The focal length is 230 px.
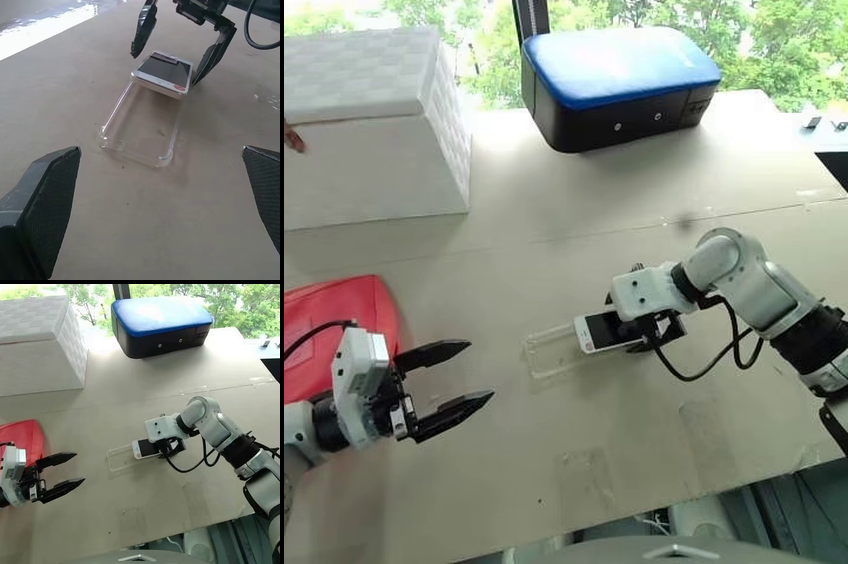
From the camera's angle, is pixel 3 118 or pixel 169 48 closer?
pixel 3 118

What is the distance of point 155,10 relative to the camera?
250 mm

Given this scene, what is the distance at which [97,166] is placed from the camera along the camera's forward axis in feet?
0.521

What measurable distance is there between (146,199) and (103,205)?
2.8 centimetres

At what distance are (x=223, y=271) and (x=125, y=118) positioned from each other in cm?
13.3

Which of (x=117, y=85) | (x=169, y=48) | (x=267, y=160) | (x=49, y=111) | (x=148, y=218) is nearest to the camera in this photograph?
(x=267, y=160)

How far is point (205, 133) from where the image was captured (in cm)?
20.9

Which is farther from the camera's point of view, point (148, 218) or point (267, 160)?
point (148, 218)

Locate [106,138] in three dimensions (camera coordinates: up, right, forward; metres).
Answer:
(0.001, -0.026, 0.178)

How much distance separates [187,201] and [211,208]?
0.054ft

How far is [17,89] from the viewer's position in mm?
192

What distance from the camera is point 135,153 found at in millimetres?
175

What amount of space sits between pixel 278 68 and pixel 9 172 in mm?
404

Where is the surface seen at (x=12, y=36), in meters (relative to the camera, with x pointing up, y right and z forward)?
(0.114, -0.141, 0.251)

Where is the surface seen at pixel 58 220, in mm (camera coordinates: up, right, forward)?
(-26, -26, 74)

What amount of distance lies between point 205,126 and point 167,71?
67 millimetres

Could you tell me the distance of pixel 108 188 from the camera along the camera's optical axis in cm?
14.8

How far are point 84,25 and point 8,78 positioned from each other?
14.7cm

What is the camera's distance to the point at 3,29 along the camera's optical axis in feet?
0.833

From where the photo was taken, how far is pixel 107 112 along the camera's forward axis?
0.200m

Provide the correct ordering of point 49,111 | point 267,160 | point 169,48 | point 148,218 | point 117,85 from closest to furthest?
point 267,160 → point 148,218 → point 49,111 → point 117,85 → point 169,48

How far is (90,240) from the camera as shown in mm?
121
